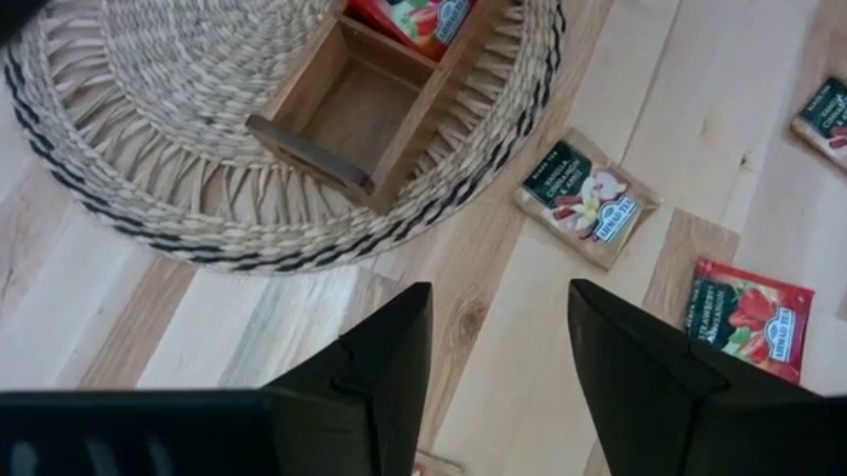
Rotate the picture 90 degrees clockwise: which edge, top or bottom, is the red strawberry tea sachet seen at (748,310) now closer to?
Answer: Bottom.
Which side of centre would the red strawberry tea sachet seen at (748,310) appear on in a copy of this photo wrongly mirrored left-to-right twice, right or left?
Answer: Right.
